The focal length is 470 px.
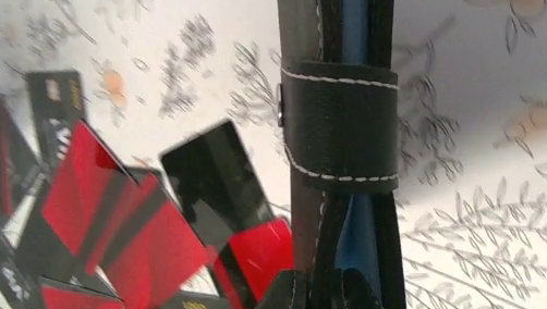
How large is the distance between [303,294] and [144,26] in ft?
0.57

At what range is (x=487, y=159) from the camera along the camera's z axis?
14.7cm

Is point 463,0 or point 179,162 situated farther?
point 179,162

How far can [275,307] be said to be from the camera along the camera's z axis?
7.6 cm

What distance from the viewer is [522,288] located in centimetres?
15.1

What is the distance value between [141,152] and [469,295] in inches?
6.58

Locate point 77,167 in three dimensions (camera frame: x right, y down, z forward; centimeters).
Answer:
(-11.1, 0.7, 28.0)

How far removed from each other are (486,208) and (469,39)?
5.6 cm

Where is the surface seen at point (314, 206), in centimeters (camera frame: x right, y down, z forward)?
(0.8, 0.9, 8.5)

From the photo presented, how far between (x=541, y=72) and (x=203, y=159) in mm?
146

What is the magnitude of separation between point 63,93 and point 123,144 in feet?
0.17

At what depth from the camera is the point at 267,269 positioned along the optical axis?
215mm

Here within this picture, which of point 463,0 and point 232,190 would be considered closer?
point 463,0

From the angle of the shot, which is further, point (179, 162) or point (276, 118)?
point (179, 162)

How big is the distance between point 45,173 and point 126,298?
0.09 m

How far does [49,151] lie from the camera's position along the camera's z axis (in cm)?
29.3

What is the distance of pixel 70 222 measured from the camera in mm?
298

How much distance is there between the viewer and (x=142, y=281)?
27.2 centimetres

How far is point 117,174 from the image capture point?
26.0 cm

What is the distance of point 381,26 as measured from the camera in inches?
3.29

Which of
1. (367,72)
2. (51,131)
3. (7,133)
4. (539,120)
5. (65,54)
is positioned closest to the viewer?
(367,72)

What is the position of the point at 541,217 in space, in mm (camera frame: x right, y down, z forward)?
(85, 20, 142)

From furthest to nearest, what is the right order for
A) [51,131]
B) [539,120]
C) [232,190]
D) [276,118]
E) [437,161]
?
1. [51,131]
2. [232,190]
3. [276,118]
4. [437,161]
5. [539,120]
